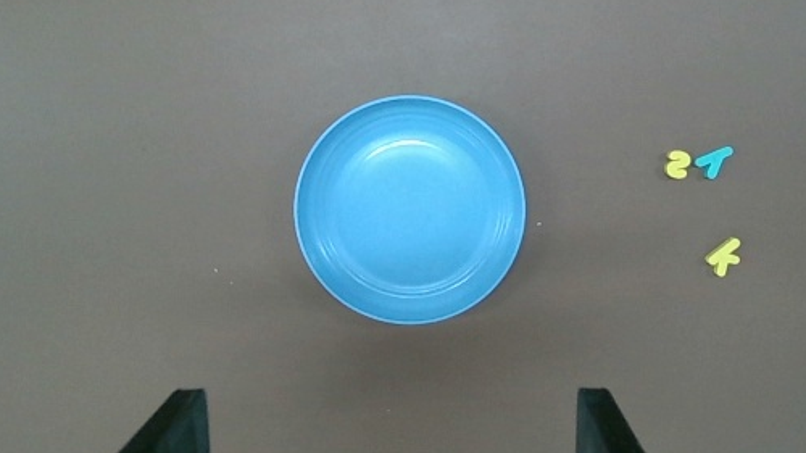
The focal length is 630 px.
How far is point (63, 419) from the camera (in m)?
0.570
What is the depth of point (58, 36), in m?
0.549
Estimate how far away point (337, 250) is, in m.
0.551
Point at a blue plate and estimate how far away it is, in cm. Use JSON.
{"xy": [408, 207], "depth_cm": 55.2}
